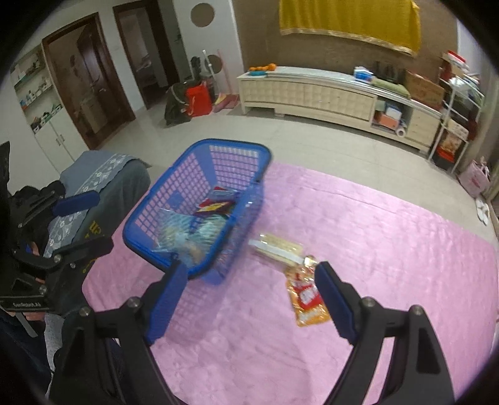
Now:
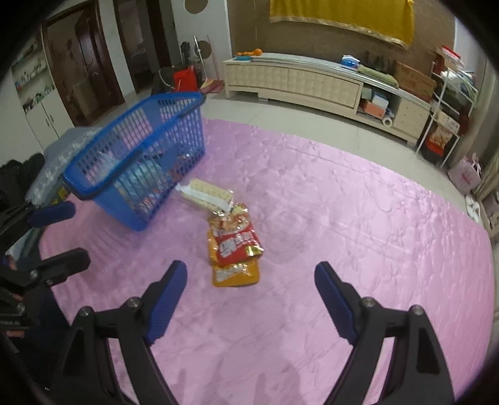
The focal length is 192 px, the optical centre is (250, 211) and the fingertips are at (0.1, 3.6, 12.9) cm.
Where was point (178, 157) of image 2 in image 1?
[243, 211]
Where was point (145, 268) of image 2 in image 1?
[232, 320]
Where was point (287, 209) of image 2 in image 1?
[346, 256]
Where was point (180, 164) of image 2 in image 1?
[249, 219]
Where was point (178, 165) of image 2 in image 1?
[248, 221]
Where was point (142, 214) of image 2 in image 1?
[222, 271]
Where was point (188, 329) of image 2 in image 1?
[279, 361]
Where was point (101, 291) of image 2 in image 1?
[185, 342]
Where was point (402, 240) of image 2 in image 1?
[426, 270]
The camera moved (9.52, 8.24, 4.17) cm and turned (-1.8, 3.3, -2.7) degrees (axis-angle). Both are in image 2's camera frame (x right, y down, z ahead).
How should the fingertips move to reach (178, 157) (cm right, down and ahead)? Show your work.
In image 1: (243, 211)
Lens distortion: too large to triangulate
Estimated depth ≈ 28.8 cm
Right of the camera ≈ -11.7 cm
Down from the camera ≈ -8.7 cm
From the fingertips = (right, down, depth) - fingertips = (-11.7, -8.7, 28.8) - (0.1, 3.6, 12.9) = (-11.8, -12.3, 15.9) cm
Would closing now pinch that exact spot? no
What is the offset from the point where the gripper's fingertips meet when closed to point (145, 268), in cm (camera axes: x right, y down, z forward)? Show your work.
In image 1: (232, 320)
Lens distortion: too large to triangulate
Estimated depth ≈ 23.3 cm
Right of the camera ≈ -14.9 cm
Down from the camera ≈ 8.1 cm
From the fingertips = (right, down, depth) - fingertips = (-14.9, 8.1, 23.3) - (0.1, 3.6, 12.9) = (-15.0, 4.5, 10.4) cm
Would closing now pinch that exact spot? no
